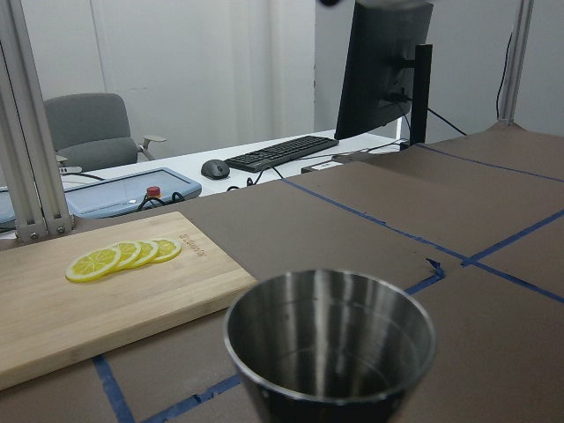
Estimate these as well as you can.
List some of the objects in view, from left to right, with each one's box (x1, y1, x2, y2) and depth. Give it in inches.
- wooden cutting board: [0, 212, 255, 390]; 14.2 in
- gray office chair: [44, 93, 166, 172]; 84.5 in
- yellow lemon slice: [65, 247, 122, 282]; 17.3 in
- yellow lemon slice: [112, 241, 142, 271]; 18.3 in
- yellow lemon slice: [127, 241, 159, 269]; 18.5 in
- yellow lemon slice: [152, 238, 182, 263]; 19.1 in
- black computer mouse: [201, 160, 230, 180]; 45.0 in
- black keyboard: [225, 136, 338, 173]; 48.4 in
- black computer monitor: [334, 0, 433, 145]; 40.0 in

